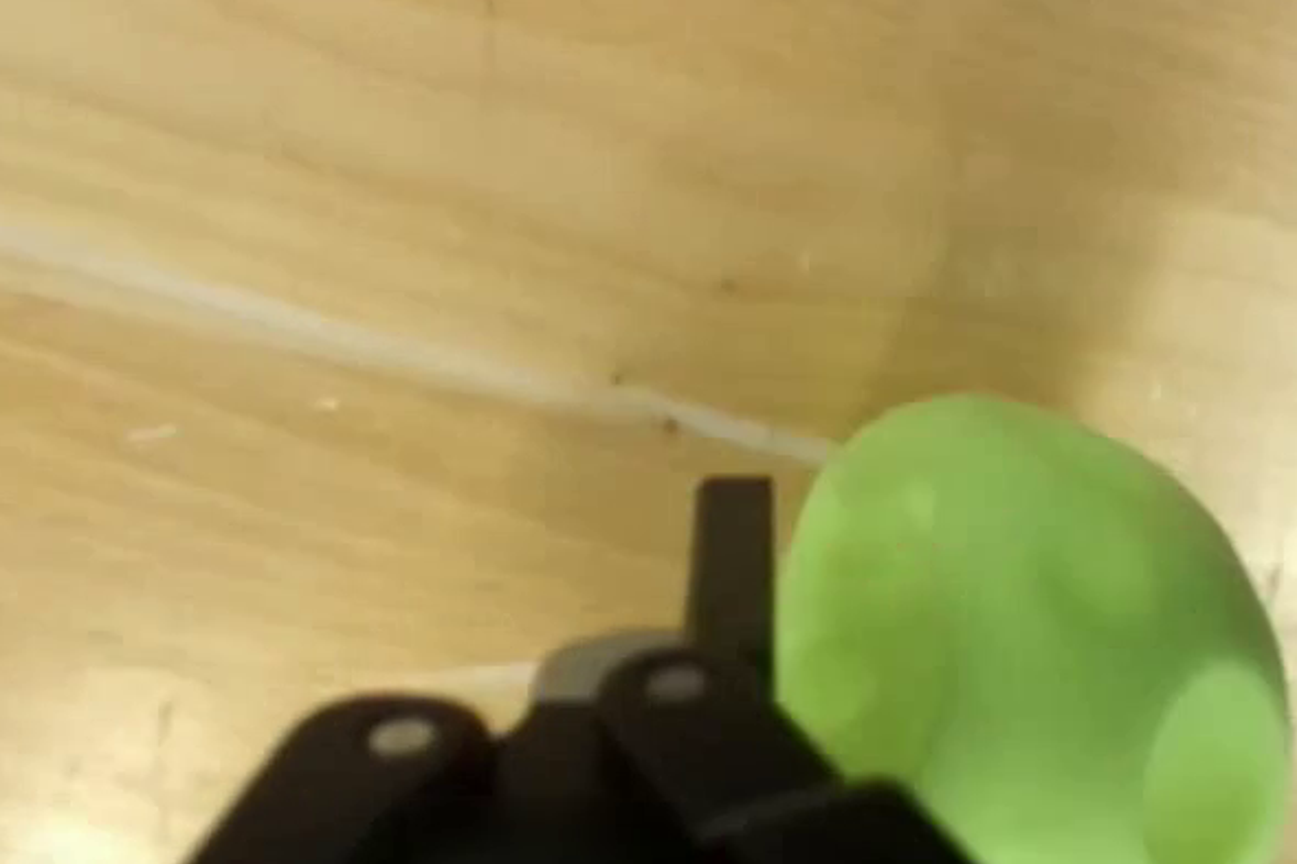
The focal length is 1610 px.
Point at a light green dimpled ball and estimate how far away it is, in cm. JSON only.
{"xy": [1027, 638], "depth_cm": 14.8}
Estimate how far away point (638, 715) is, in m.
0.119
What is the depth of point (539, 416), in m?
0.197
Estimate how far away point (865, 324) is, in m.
0.193
